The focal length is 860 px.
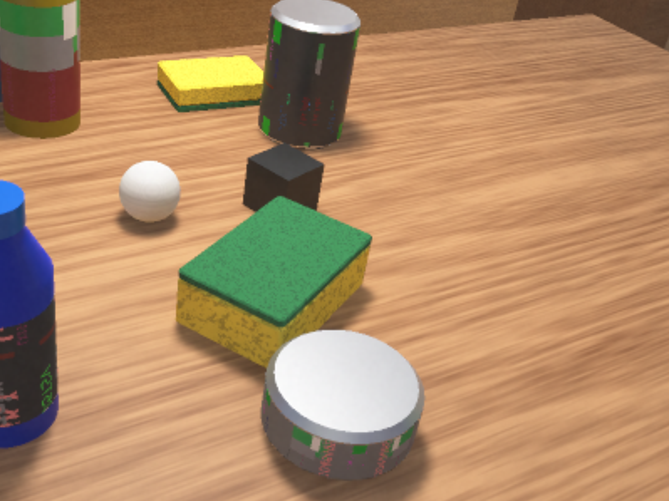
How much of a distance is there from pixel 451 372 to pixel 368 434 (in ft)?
0.38

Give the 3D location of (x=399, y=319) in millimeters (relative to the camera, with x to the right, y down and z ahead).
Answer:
(42, 45, 558)

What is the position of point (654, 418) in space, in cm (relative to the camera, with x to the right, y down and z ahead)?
(19.0, 10.0, 51.8)

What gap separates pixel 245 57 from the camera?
0.81 metres

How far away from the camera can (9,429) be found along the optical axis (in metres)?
0.42

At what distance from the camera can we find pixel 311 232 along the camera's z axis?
552mm

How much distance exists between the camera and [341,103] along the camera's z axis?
2.352 feet

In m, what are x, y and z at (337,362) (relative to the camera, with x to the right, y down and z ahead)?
(0.002, 0.060, 0.461)

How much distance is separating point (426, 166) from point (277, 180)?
17.7 centimetres

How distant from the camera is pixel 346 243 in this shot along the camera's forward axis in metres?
0.55

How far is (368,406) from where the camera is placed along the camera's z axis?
17.23 inches

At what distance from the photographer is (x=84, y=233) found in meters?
0.58

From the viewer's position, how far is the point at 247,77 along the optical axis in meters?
0.77

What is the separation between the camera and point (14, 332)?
1.260ft
